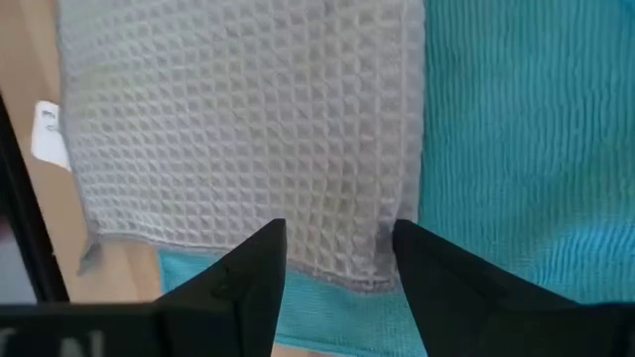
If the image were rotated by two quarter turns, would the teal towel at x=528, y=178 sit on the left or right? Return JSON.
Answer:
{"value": "left"}
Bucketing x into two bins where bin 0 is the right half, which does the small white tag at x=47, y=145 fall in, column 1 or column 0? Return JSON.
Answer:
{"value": "column 1"}
